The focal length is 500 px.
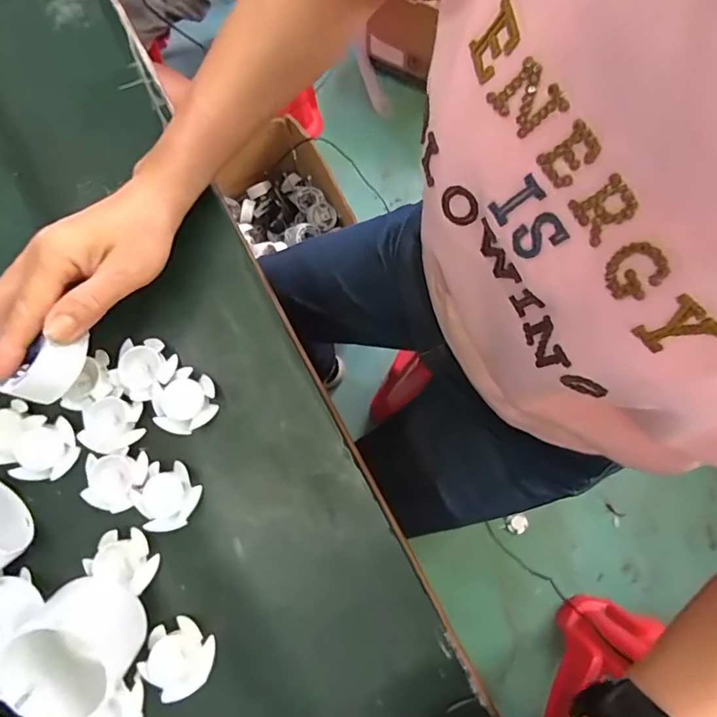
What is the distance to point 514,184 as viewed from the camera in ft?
0.74

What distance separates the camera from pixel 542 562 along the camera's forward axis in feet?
3.24

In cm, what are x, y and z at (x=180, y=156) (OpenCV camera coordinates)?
(-11.3, -12.8, 31.3)

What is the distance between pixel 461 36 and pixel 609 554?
1.02 m

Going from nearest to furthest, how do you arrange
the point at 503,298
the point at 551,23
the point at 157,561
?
the point at 551,23, the point at 503,298, the point at 157,561

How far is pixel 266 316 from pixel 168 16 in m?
0.66

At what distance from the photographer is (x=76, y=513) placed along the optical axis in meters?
0.32

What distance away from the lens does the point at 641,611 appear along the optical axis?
2.985ft

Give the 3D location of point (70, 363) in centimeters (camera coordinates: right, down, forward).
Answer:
(-16.9, 0.3, 29.0)

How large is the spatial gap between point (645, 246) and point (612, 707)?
0.21 meters

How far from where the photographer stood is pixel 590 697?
9.79 inches

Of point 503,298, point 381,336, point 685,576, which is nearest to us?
point 503,298

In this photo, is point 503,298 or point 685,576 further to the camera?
point 685,576

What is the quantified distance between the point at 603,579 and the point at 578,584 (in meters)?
0.05

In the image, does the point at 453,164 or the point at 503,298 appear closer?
the point at 453,164

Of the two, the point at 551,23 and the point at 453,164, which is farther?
the point at 453,164

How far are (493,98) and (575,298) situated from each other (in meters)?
0.09

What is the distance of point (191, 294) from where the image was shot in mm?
348

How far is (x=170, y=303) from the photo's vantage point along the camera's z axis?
345 millimetres

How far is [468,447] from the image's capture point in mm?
509

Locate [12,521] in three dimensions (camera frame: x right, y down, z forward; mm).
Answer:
(-220, 103, 314)

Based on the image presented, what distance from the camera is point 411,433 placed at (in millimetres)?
541

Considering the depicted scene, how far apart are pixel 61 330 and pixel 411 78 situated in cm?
108.8
